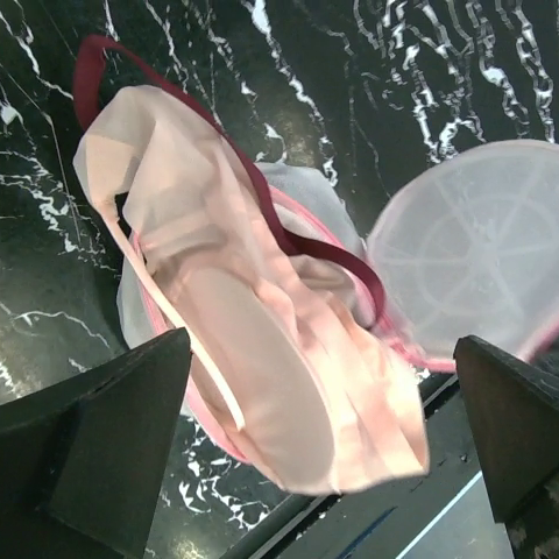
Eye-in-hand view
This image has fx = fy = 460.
**Question:** A card covers exactly one half of the image, left or right. Which half must it be if the maroon strap near x=90, y=63 is showing?
**Answer:** right

**Question:** If the gripper pushed the maroon strap near x=90, y=63 sideways away from itself, which way would the maroon strap near x=90, y=63 slide, left or right, from the camera's view?
**Answer:** left

